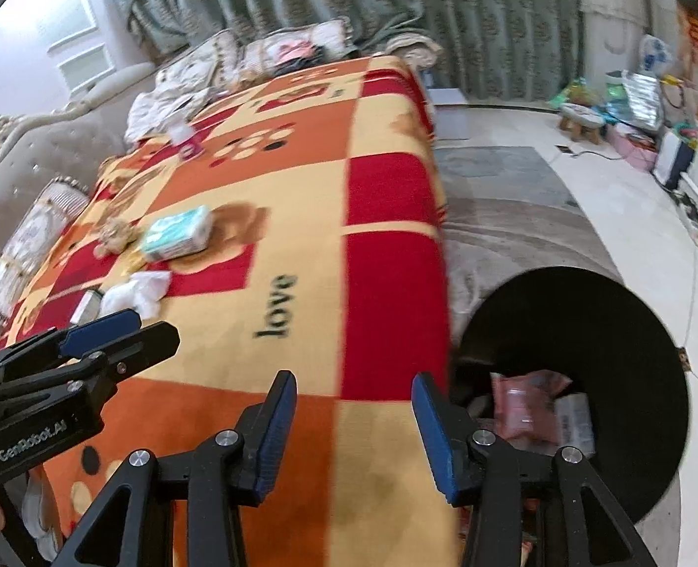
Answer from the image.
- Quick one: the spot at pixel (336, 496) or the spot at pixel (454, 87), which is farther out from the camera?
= spot at pixel (454, 87)
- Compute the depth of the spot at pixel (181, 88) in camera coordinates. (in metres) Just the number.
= 1.335
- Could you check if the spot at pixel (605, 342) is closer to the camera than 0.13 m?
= no
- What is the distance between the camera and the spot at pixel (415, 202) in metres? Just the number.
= 0.252
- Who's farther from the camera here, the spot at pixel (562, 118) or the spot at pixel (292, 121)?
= spot at pixel (562, 118)
